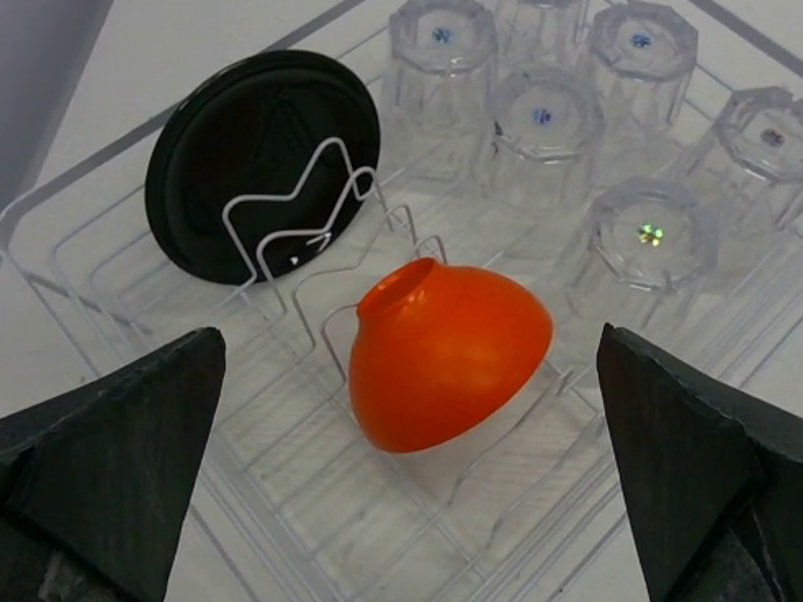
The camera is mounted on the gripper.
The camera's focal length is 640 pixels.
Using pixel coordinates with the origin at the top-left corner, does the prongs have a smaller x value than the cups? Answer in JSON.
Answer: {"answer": "yes"}
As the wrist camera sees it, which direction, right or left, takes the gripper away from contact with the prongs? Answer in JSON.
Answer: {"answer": "right"}
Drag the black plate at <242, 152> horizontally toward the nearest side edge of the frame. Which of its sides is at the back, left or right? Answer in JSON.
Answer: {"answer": "right"}
